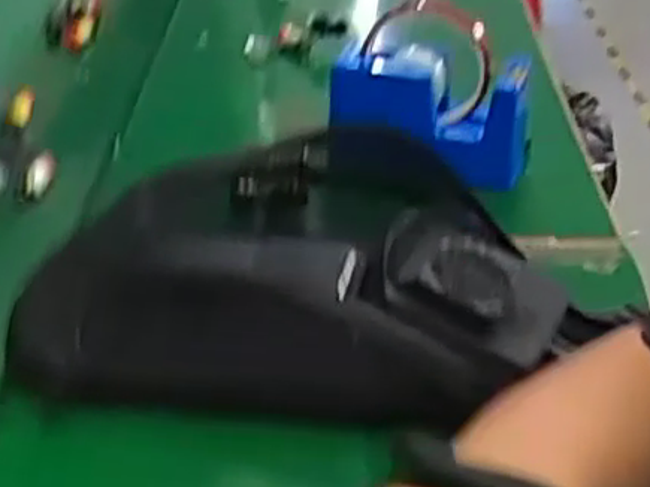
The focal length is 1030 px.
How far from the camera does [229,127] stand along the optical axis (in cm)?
96.5

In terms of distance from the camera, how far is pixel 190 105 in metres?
0.938

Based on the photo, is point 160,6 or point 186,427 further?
point 160,6

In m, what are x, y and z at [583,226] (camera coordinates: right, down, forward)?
(0.413, -0.028, 1.664)

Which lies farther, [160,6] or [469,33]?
[160,6]

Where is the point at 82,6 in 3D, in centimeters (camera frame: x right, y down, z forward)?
(-22.8, -22.3, 96.0)

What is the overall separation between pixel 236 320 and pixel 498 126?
27.0cm

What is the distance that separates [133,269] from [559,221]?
1236 millimetres

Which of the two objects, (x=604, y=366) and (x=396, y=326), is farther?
(x=396, y=326)

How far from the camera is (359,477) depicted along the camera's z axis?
0.509m

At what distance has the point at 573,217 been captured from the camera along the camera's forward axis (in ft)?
5.400

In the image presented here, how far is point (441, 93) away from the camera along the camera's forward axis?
717 millimetres

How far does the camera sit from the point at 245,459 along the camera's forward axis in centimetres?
51.1

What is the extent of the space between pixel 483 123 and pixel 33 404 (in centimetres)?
36.6

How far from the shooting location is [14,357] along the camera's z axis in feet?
1.661

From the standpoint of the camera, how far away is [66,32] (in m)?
0.959

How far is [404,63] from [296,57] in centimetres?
23.6

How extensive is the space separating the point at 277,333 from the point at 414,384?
7.1 centimetres

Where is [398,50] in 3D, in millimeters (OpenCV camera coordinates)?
(49, -131, 698)

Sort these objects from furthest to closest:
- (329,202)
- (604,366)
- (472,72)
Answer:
1. (472,72)
2. (329,202)
3. (604,366)

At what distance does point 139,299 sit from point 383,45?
0.934ft

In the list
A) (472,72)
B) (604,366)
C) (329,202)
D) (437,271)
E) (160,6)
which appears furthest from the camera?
(160,6)

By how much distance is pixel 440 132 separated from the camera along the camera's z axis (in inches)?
27.78
